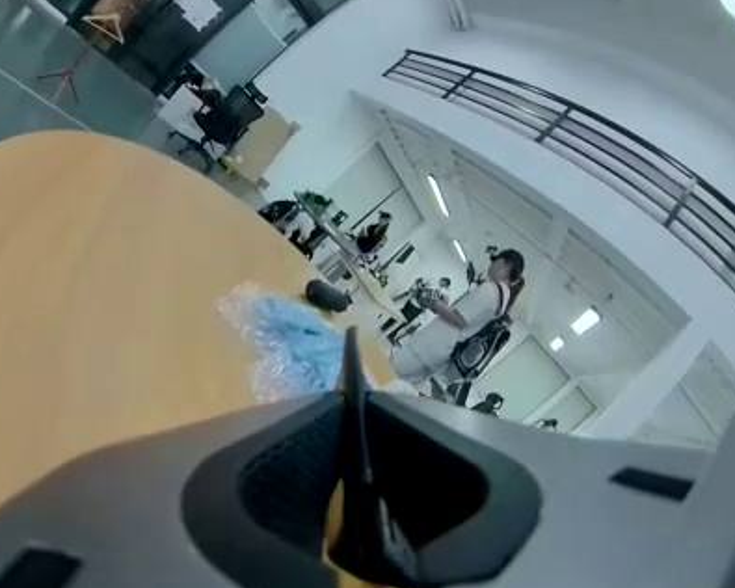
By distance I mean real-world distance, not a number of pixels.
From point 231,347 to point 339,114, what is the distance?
4.845 meters

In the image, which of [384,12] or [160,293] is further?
[384,12]

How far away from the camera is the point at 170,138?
93.44 inches

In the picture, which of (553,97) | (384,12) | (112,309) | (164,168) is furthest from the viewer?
(384,12)

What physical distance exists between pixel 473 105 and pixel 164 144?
3614mm

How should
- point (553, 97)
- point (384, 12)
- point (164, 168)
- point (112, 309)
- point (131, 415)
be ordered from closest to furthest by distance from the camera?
point (131, 415) → point (112, 309) → point (164, 168) → point (553, 97) → point (384, 12)

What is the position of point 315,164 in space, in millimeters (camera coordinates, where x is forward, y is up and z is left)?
(4578, 2292, 925)

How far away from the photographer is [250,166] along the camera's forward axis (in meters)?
3.818

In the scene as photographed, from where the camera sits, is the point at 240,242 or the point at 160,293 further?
the point at 240,242

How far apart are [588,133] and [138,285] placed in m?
3.611

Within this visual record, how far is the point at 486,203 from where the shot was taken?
3765 mm

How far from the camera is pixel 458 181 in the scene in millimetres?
3987

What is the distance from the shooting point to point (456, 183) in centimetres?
409.8

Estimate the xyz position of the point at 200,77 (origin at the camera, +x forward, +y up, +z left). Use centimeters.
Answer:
(278.2, 293.0, 231.7)

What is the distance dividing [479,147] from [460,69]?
5.689 feet

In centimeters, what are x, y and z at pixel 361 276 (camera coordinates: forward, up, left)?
(346.9, 21.7, 6.9)

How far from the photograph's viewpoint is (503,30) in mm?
3016

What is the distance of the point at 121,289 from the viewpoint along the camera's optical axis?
256mm

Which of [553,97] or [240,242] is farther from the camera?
[553,97]

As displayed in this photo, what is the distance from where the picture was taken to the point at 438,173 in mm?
4433

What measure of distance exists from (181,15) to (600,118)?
5.199 meters

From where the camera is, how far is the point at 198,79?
2.774 m

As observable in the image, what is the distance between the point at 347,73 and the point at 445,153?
6.829ft
